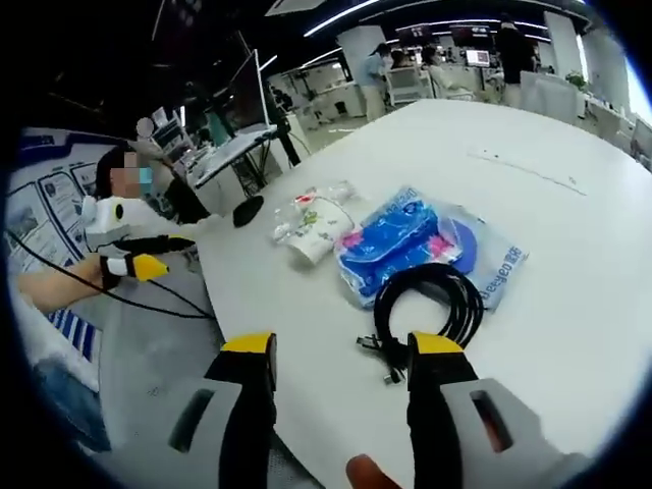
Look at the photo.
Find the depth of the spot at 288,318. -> The spot at 288,318 sits about 25.3 cm away.
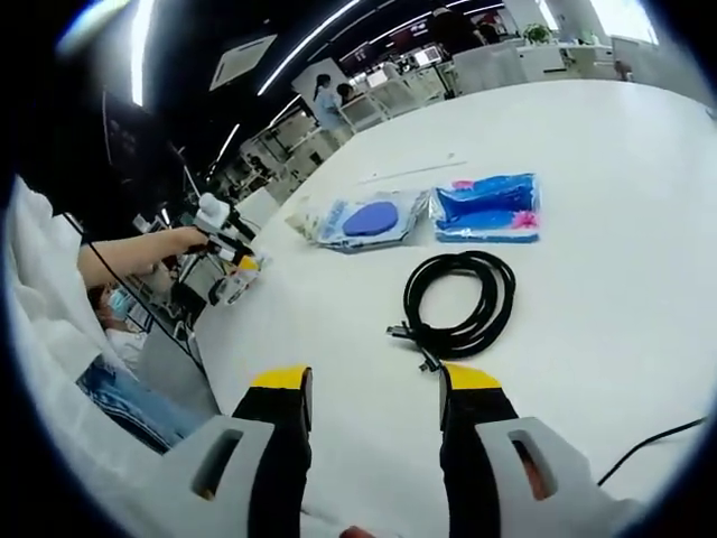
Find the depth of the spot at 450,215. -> The spot at 450,215 sits about 28.0 cm away.
